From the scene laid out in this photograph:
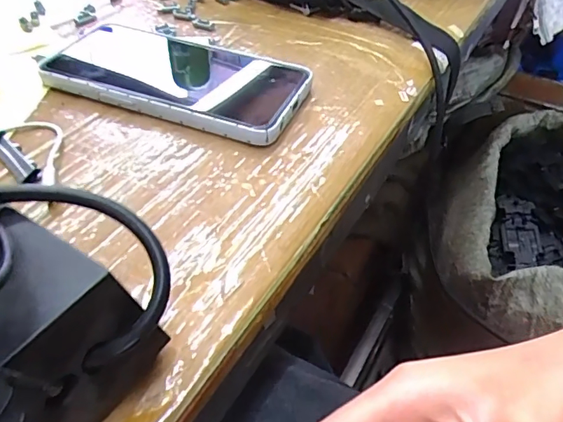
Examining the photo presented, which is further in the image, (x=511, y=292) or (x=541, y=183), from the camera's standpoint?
(x=541, y=183)

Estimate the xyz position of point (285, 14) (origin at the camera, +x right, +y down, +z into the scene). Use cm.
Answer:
(0.3, -16.4, 40.2)

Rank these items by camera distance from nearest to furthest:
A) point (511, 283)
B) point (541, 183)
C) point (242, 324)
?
point (242, 324), point (511, 283), point (541, 183)

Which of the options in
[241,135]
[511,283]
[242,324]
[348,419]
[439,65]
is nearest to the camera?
[348,419]

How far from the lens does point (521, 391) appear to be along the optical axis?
0.15m

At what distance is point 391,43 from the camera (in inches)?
14.76

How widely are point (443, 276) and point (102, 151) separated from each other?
21.94 inches

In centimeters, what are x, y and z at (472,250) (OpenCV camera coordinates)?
(25.4, 5.3, 64.3)

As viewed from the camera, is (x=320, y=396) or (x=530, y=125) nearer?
(x=320, y=396)

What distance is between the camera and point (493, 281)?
0.58m

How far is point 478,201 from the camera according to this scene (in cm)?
70.6

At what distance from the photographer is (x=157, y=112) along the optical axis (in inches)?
11.40

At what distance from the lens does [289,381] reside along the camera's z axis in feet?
0.98

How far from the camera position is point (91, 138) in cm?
27.5

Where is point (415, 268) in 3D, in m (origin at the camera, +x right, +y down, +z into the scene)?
(0.237, 0.102, 0.855)

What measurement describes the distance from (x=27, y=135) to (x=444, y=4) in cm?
36.1

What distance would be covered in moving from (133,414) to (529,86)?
92.9 cm

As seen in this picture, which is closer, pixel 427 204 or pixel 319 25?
pixel 319 25

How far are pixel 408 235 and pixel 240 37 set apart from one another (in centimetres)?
53.9

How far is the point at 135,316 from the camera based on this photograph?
16.2 cm

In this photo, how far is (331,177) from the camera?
0.865ft

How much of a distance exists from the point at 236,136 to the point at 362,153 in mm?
73

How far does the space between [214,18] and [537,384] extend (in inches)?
13.75
